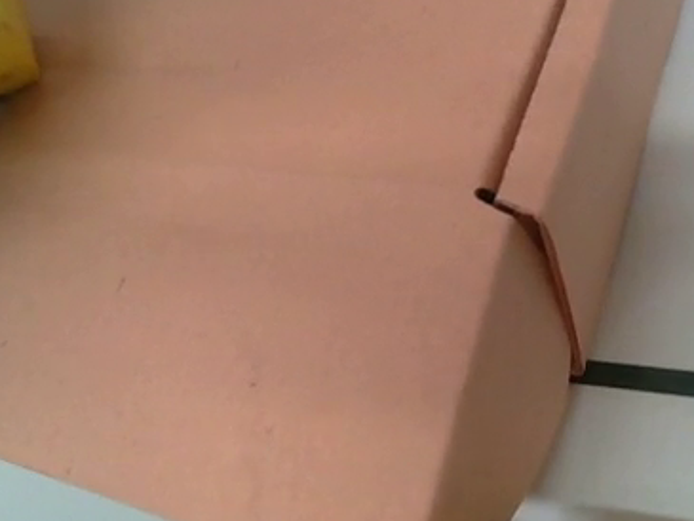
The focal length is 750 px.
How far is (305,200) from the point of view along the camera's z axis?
0.086 m

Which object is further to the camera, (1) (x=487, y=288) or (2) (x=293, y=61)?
(2) (x=293, y=61)

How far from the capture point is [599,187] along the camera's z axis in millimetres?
95

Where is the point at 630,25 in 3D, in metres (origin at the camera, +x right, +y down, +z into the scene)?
(0.037, -0.031, 0.097)

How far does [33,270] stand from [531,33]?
6.9 cm

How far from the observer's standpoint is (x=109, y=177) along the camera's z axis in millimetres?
104

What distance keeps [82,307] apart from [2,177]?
34mm

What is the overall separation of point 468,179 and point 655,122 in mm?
64

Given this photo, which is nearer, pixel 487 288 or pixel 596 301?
pixel 487 288

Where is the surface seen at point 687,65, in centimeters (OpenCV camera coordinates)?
(6.0, -3.5, 12.8)

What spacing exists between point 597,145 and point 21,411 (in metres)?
0.075

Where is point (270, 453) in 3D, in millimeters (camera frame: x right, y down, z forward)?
(-7, 18, 71)

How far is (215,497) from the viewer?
2.80 inches

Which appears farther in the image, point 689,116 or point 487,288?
point 689,116

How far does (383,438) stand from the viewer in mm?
67

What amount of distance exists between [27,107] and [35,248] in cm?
3.1

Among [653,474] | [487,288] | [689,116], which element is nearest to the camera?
[487,288]

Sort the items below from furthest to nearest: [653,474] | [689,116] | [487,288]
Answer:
[689,116] > [653,474] > [487,288]

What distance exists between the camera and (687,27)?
133mm

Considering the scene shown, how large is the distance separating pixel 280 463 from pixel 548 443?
44 mm

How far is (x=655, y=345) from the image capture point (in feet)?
0.343

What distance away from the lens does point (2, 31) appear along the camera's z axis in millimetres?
100

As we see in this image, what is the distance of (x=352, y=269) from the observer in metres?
0.077
